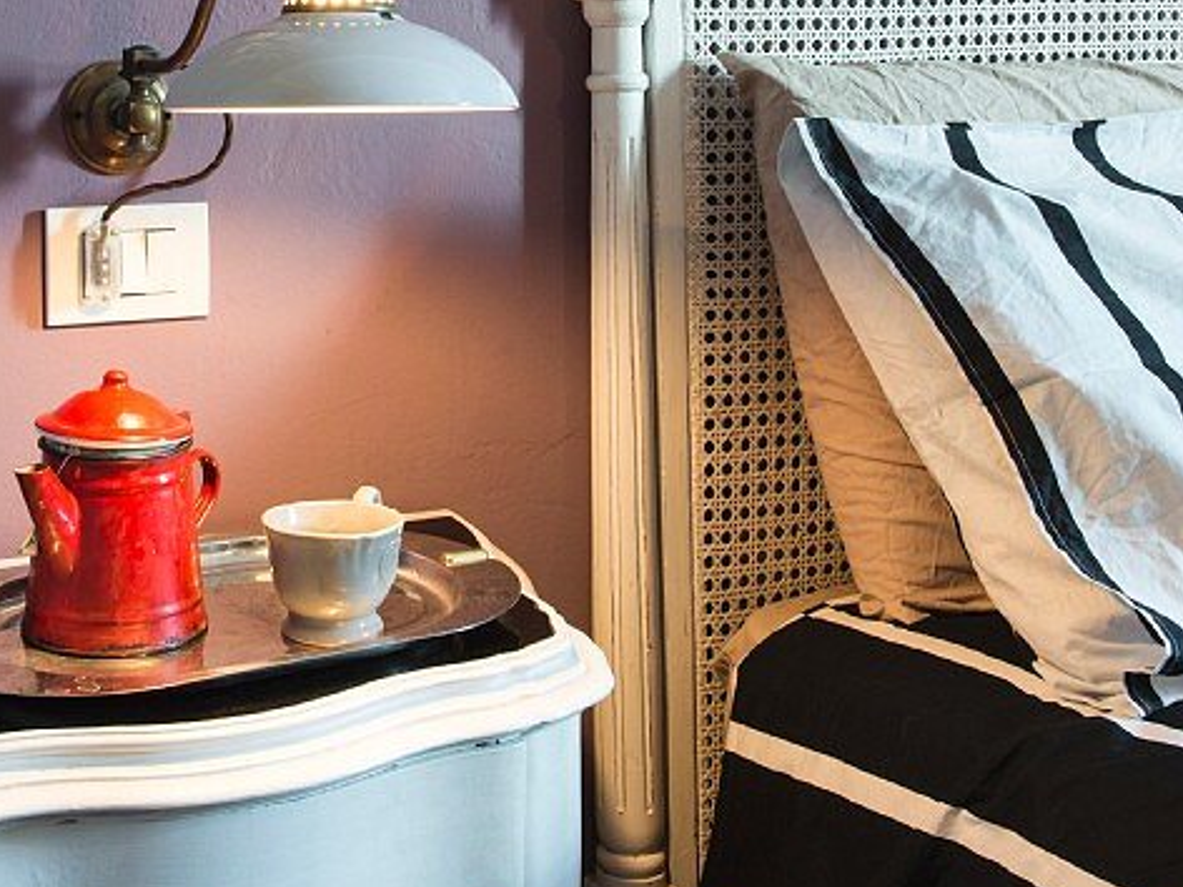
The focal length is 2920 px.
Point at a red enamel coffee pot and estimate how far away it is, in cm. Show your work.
Location: (116, 524)
Edge pixels: (111, 652), (121, 369)
Apparent size = √((121 - 111)² + (652 - 369)²) = 283 px
Actual size ≈ 17.8 cm
Distance = focal length · actual size / apparent size = 2920 · 17.8 / 283 = 183.7 cm
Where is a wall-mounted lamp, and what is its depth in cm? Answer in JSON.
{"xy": [286, 51], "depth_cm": 181.9}
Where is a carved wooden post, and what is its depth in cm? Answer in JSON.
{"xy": [625, 457], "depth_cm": 226.5}
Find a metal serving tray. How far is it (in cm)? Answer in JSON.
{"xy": [231, 640], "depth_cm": 185.5}
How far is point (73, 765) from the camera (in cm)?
169.4
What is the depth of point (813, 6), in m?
2.363
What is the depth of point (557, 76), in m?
2.311
